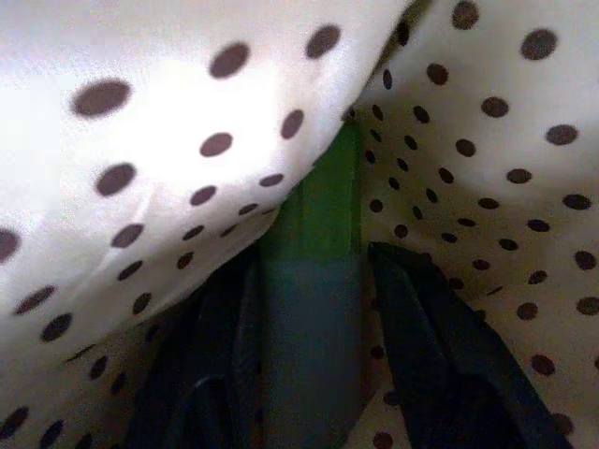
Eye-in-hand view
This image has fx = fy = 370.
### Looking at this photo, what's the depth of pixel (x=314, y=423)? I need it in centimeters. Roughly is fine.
The camera is 9 centimeters from pixel (x=314, y=423).

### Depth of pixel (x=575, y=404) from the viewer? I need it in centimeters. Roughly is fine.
Around 7 centimeters.

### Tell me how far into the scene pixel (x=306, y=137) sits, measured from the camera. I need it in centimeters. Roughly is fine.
Close to 7 centimeters.

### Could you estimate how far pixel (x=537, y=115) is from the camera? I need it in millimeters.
It's roughly 63 millimeters from the lens.

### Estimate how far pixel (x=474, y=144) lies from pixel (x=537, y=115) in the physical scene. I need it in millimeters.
About 11 millimeters.

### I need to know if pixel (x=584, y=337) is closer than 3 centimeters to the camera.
Nope

